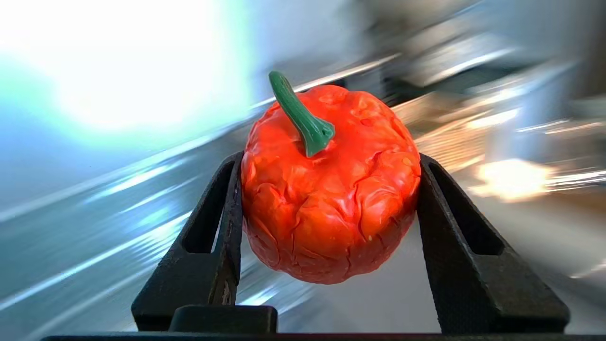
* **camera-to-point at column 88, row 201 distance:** 429 mm
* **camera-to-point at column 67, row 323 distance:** 467 mm
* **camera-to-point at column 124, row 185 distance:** 449 mm
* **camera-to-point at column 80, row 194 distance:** 420 mm
